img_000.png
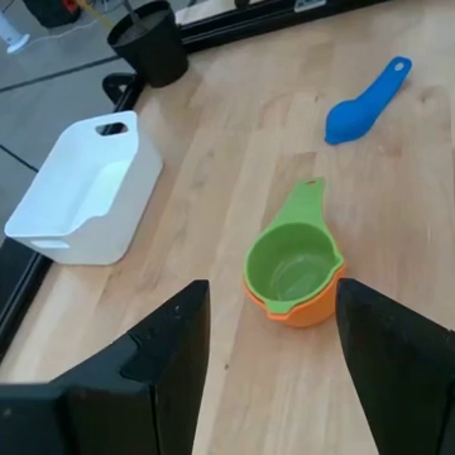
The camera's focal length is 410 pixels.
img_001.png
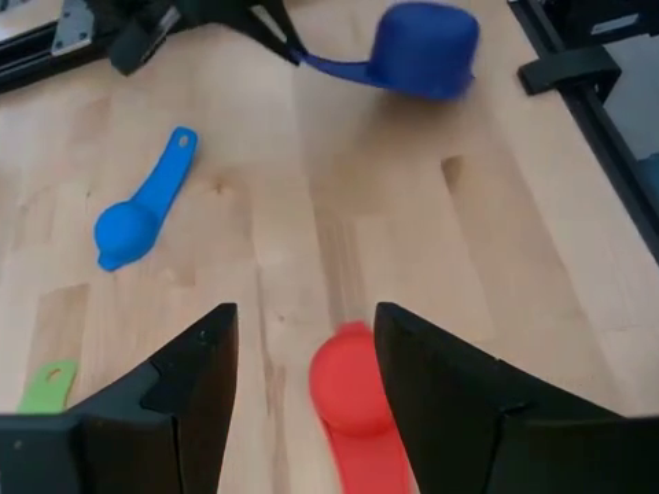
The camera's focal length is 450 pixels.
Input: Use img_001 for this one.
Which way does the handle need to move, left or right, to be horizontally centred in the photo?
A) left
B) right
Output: B) right
